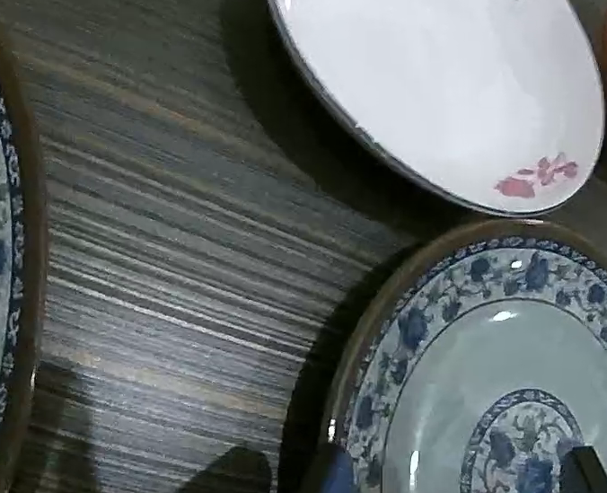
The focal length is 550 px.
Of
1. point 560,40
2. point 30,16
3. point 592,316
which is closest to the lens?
point 30,16

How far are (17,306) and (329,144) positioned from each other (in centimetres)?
12.1

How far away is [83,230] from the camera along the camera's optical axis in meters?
0.156

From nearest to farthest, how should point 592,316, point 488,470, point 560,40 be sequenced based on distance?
point 488,470 → point 592,316 → point 560,40

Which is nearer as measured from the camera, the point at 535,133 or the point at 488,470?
the point at 488,470

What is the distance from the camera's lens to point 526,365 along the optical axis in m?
0.196

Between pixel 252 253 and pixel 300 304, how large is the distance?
0.074 feet

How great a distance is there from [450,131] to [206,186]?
0.101 meters

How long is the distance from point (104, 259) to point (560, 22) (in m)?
0.229

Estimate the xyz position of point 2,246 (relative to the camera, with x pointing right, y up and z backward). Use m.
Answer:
(-0.075, 0.002, -0.121)

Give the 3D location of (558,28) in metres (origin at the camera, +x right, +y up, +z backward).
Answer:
(0.118, 0.112, -0.238)

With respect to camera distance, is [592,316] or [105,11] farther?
[592,316]

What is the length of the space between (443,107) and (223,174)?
0.096 metres

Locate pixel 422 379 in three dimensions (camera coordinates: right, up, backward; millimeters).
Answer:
(38, -43, -171)

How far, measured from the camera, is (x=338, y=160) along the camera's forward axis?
19.8cm

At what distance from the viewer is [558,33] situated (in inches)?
9.36

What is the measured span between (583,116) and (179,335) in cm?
19.5

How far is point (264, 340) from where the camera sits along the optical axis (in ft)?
0.562

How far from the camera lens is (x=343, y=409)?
0.482ft

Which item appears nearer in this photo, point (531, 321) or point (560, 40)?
point (531, 321)

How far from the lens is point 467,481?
0.580ft

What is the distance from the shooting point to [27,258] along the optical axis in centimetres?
12.3

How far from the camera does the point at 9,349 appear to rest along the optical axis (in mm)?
116
